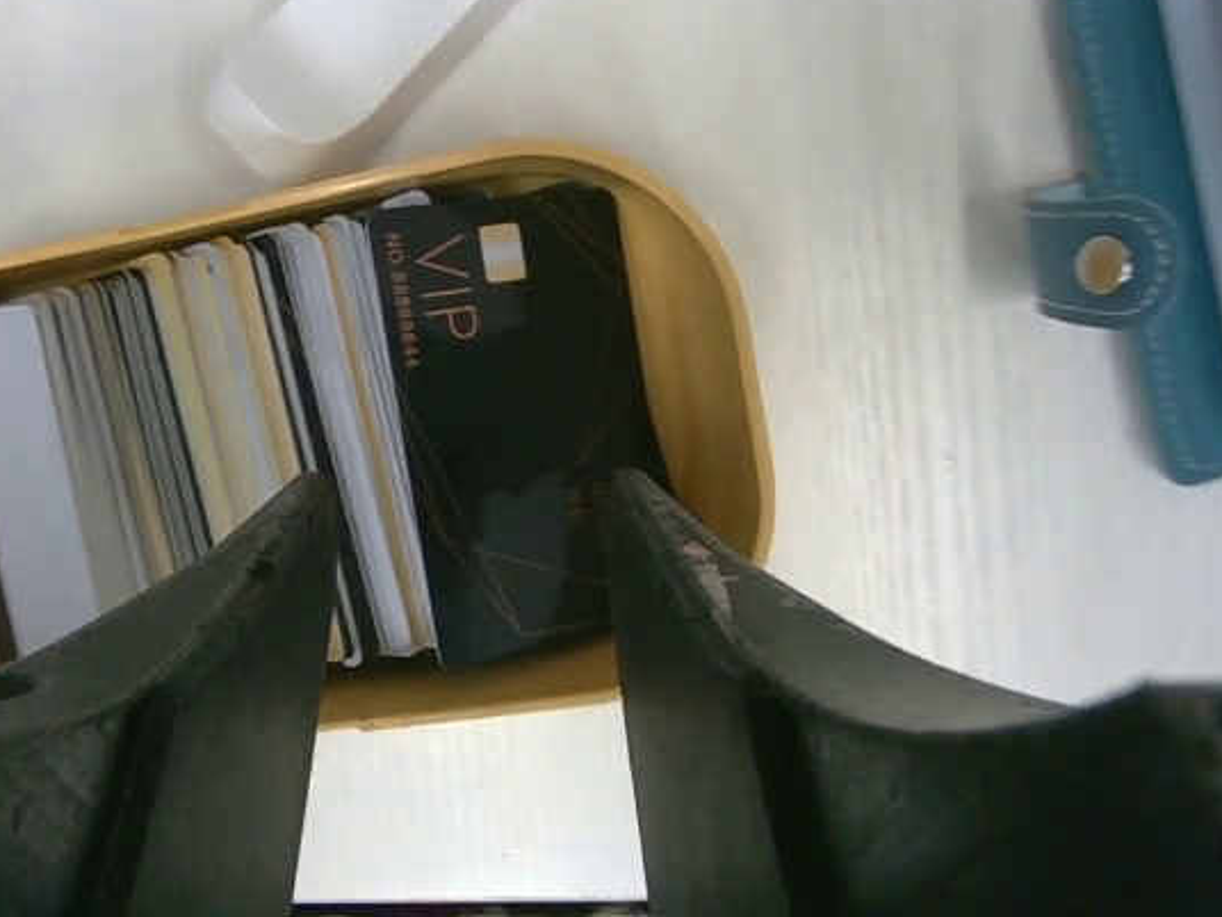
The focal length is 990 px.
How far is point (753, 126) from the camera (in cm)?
20.3
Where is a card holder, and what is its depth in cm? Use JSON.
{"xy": [1120, 245], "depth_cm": 15.9}
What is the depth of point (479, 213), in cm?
18.5
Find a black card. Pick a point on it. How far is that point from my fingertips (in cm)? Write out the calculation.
Where the fingertips would meet: at (467, 496), depth: about 14.9 cm
Black card: at (502, 268), depth: about 18.6 cm
Ahead = object depth - fingertip depth = 18.6 - 14.9 = 3.7 cm
Right of the fingertips: about 0.6 cm
Down from the fingertips: about -3.8 cm
Straight-line distance = sqrt(ahead^2 + right^2 + down^2) = sqrt(3.7^2 + 0.6^2 + (-3.8)^2) = 5.3 cm
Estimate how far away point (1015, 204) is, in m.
0.197
